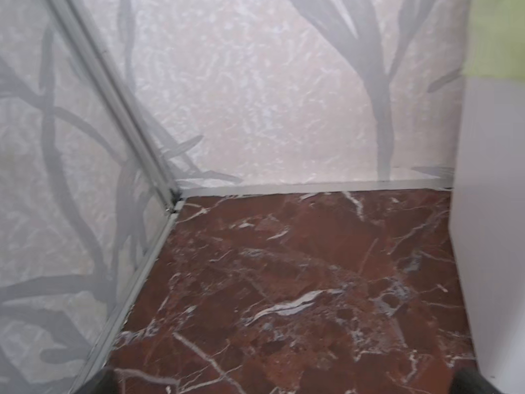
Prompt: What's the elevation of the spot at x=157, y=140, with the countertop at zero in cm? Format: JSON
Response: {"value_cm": 9.0}

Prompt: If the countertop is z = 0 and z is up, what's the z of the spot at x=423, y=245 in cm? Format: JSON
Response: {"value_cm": 0.0}

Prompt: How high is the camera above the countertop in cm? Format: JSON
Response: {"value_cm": 36.2}

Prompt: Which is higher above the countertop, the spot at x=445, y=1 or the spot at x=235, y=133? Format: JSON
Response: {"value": "spot at x=445, y=1"}

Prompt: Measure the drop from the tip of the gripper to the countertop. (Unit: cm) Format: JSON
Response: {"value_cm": 26.3}

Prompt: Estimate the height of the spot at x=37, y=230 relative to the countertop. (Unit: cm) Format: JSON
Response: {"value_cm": 12.3}

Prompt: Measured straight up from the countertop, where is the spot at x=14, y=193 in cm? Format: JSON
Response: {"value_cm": 17.1}

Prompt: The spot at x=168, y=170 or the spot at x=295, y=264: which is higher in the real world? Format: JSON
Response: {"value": "spot at x=168, y=170"}

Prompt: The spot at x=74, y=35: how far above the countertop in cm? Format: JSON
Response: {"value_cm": 26.7}

